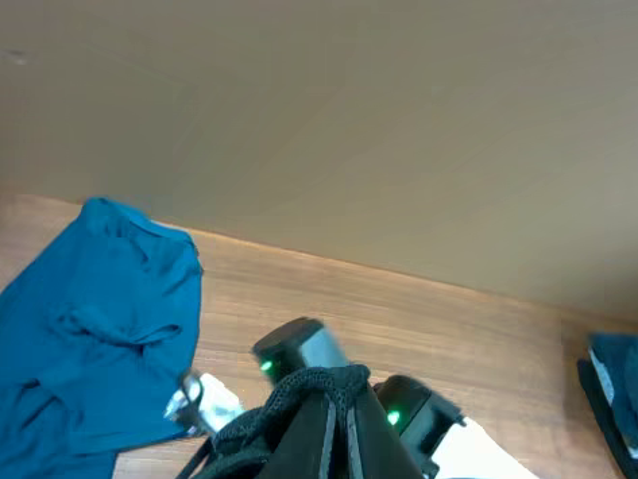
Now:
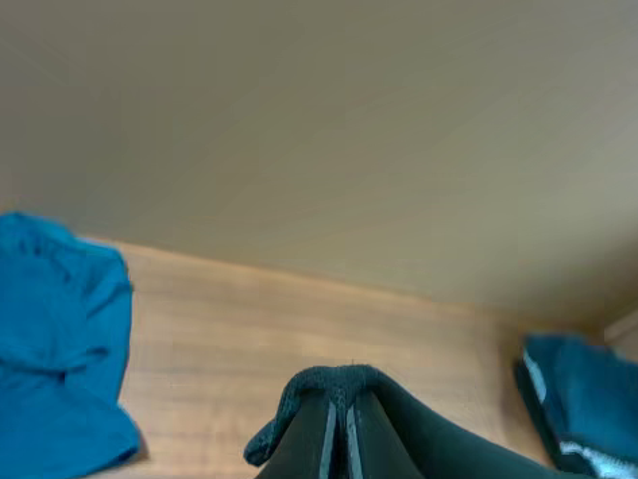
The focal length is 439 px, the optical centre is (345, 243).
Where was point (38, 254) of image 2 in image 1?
[120, 236]
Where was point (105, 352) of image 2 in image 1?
[178, 329]
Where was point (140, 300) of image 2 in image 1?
[209, 282]
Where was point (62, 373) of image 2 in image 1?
[141, 346]
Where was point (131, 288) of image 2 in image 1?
[201, 270]
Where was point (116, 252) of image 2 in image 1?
[187, 237]
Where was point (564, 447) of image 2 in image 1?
[634, 452]
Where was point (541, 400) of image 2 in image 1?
[609, 401]
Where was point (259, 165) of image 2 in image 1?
[324, 153]
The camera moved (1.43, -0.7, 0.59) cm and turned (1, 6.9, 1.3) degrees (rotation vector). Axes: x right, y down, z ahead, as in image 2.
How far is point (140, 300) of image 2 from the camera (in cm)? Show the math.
Match in image 1: (209, 282)
Lens distortion: small
With the camera's turn undone = (209, 282) rotated by (-1, -6.9, -1.3) degrees = (149, 296)
Parallax in x = 149 - 140 = 9 px, too small to triangulate
Depth by eye ≈ 70.5 cm
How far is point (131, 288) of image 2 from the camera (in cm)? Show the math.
Match in image 1: (201, 270)
Lens distortion: small
With the camera's turn undone = (201, 270) rotated by (-1, -6.9, -1.3) degrees = (140, 283)
Parallax in x = 140 - 131 = 9 px, too small to triangulate
Depth by eye ≈ 71.4 cm
